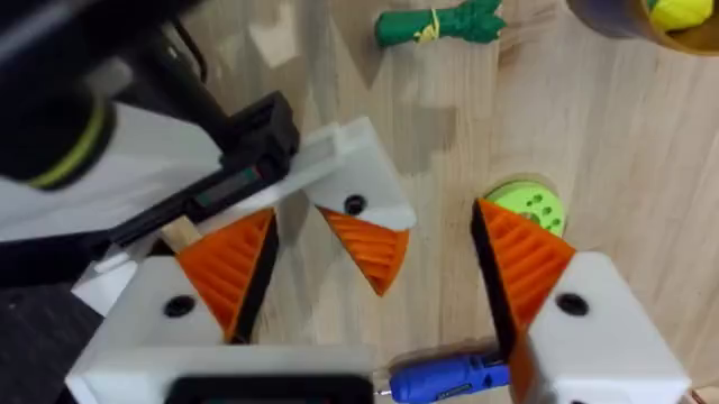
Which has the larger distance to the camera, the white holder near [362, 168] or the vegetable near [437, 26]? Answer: The vegetable
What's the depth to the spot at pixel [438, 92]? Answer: 0.359 m
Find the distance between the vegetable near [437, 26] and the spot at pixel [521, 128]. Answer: 0.132 m
